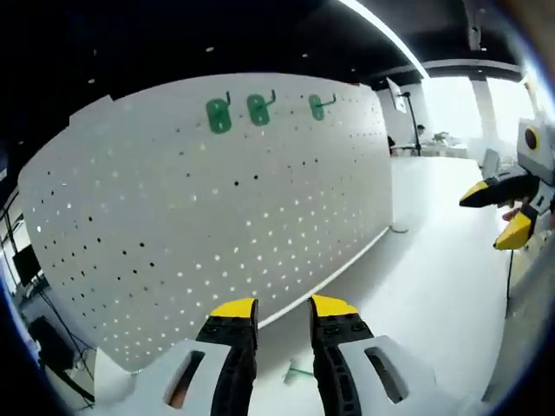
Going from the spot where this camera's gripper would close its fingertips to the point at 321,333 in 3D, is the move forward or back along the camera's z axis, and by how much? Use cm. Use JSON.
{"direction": "back", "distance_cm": 6.0}

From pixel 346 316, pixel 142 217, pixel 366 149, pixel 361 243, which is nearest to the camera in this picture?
pixel 346 316

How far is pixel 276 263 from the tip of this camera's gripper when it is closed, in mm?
136

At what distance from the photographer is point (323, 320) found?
0.074 m

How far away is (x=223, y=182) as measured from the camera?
0.655 feet

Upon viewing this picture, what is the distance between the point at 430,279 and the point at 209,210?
0.380m

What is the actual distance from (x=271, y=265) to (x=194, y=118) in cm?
21.5

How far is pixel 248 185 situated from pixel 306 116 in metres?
0.136

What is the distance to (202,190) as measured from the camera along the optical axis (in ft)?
0.617

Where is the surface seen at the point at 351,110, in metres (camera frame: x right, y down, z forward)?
(0.138, -0.196, 0.298)

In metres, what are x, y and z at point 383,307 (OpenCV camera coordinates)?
(0.166, 0.153, 0.234)

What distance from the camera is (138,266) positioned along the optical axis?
15.6 cm

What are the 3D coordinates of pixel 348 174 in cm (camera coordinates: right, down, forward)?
(12.2, -6.7, 31.2)

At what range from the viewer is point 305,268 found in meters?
0.292

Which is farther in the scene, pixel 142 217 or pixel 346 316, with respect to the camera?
pixel 142 217

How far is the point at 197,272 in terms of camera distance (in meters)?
0.197

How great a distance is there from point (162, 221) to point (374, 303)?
0.324m

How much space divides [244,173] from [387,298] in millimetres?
294

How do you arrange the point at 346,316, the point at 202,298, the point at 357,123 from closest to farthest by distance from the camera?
the point at 346,316, the point at 202,298, the point at 357,123

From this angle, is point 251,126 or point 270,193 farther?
point 270,193

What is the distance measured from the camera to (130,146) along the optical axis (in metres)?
0.134

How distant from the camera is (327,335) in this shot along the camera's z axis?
0.062 meters

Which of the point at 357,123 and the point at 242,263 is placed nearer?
the point at 242,263

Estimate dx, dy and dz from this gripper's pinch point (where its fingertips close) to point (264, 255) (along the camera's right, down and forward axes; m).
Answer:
(-0.018, 0.008, 0.121)

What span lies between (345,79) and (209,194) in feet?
15.410

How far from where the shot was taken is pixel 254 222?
0.229m

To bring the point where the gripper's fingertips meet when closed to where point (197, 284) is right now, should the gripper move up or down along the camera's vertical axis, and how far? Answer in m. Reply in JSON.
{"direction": "down", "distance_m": 0.039}
